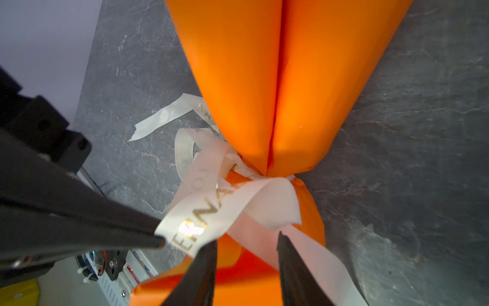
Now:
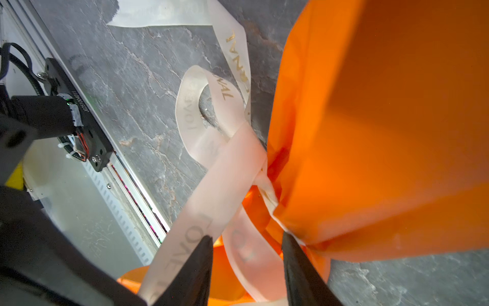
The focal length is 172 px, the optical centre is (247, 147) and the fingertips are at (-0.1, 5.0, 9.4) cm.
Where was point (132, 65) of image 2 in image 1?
[144, 161]
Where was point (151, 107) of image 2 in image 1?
[159, 184]
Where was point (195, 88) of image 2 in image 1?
[185, 146]
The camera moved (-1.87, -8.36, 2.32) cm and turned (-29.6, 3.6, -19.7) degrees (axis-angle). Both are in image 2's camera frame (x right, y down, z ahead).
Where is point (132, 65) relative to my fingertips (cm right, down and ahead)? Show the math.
In image 1: (144, 161)
Lens distortion: small, but non-square pixels can throw off triangulation
Depth by eye ≈ 21.6 cm
Right of the camera ≈ -14.5 cm
Down from the camera ≈ -9.6 cm
From the fingertips = (right, down, depth) - fingertips = (-14.5, -9.6, 21.6) - (-0.1, 5.0, 9.4) = (-14.4, -14.6, 12.2) cm
Between the fingers? no
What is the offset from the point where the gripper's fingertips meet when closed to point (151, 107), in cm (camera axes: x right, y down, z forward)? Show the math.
In image 1: (159, 184)
Lens distortion: small, but non-square pixels can throw off triangulation
Depth by eye ≈ 21.7 cm
Right of the camera ≈ -12.2 cm
Down from the camera ≈ -4.7 cm
From the fingertips = (right, down, depth) - fingertips = (-12.2, -4.7, 21.7) - (-0.1, 5.0, 9.4) = (-12.1, -9.7, 12.3) cm
Between the fingers? no
